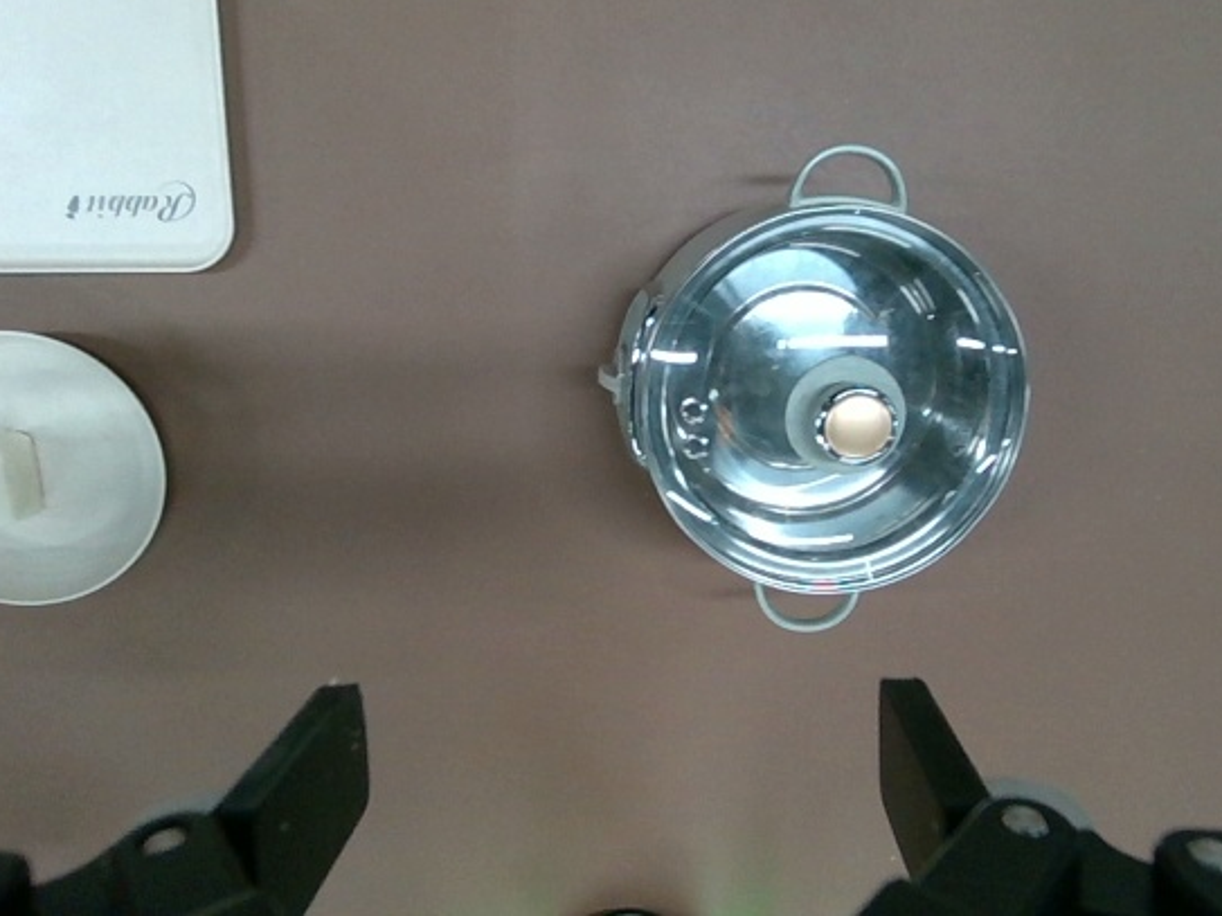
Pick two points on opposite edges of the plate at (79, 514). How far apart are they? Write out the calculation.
True span ≈ 19.0 cm
Edges: (61, 343), (61, 602)
Span in the image = 602 − 343 = 259 px
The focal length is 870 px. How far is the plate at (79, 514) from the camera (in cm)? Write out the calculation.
Distance = focal length × true span ÷ span in the image = 870 × 19.0 ÷ 259 = 63.8 cm
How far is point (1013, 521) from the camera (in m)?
0.691
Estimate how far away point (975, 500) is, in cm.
55.3
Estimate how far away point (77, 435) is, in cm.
62.4
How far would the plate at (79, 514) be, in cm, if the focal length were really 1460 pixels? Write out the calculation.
Distance = focal length × true span ÷ span in the image = 1460 × 19.0 ÷ 259 = 107.1 cm
